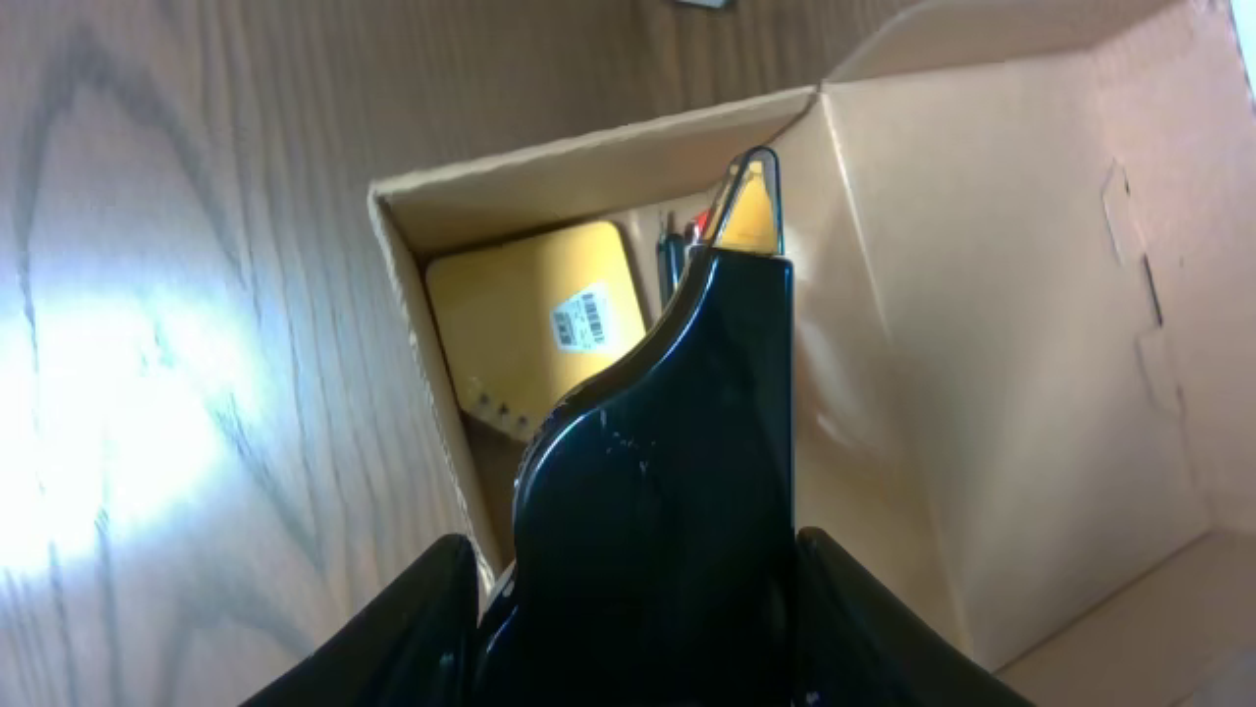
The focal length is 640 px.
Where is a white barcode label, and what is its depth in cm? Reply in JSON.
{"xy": [581, 323], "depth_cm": 25.7}
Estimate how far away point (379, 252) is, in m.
0.257
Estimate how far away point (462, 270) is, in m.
0.250
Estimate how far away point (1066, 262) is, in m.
0.219
